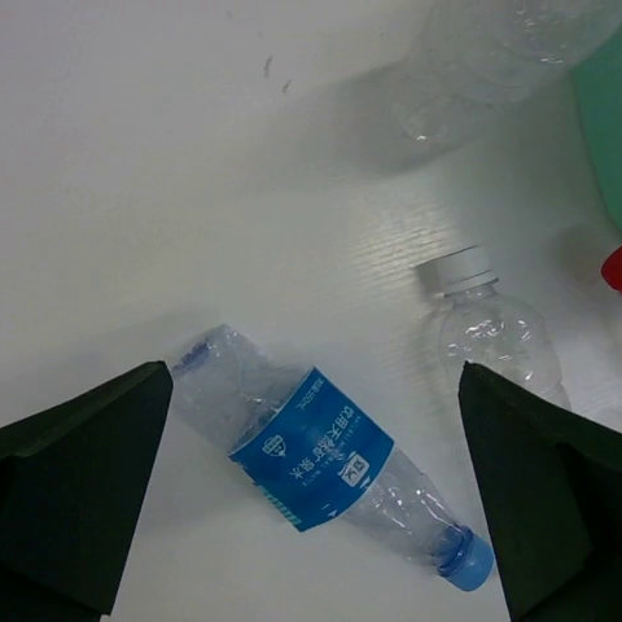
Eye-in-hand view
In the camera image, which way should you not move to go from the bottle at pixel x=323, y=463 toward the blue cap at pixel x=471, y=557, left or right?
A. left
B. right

A

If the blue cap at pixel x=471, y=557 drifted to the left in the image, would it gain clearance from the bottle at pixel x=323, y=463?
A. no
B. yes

A

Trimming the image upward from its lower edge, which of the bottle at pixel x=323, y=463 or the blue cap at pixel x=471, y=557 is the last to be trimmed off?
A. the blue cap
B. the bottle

B

